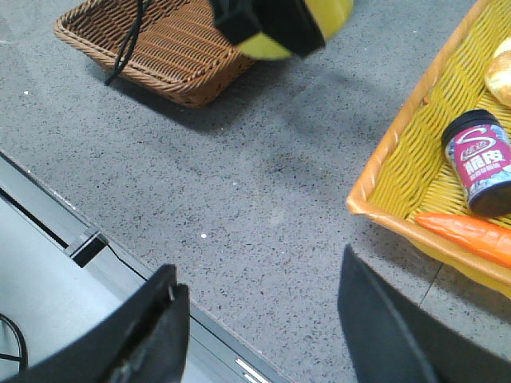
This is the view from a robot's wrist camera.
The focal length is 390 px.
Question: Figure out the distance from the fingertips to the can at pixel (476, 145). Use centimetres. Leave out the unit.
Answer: 27.4

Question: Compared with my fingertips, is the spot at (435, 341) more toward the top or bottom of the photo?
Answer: bottom

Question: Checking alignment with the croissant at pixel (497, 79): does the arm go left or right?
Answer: right

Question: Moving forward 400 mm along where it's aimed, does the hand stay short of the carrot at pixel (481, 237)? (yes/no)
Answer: no

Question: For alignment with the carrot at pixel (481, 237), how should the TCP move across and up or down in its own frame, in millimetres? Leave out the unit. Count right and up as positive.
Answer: [+161, -67]

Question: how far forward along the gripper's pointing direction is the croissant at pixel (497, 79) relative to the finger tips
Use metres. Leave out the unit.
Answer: 0.298

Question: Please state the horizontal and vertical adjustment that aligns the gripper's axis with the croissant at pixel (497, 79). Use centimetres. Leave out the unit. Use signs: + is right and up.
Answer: [+23.2, +3.0]

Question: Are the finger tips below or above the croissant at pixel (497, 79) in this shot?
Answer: below

